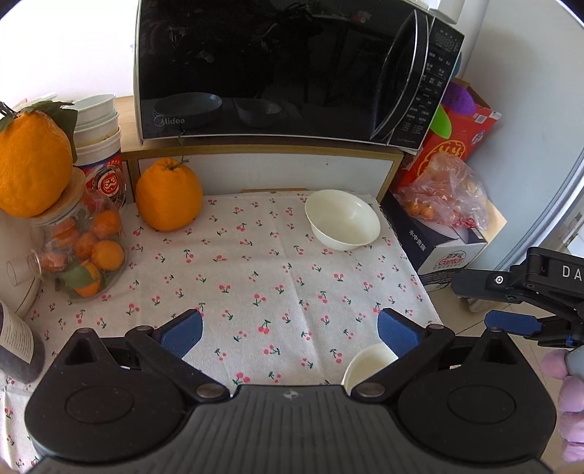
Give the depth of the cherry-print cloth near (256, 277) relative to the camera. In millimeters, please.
Somewhere near 336 millimeters.
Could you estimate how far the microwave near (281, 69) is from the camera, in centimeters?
Estimated at 27.9 centimeters.
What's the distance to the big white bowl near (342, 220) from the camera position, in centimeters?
Looks like 42.7 centimeters.
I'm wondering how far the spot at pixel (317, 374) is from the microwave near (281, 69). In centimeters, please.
Somewhere around 35.4 centimeters.
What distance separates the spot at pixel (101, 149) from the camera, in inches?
Close to 10.2 inches.
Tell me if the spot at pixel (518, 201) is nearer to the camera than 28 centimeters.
No
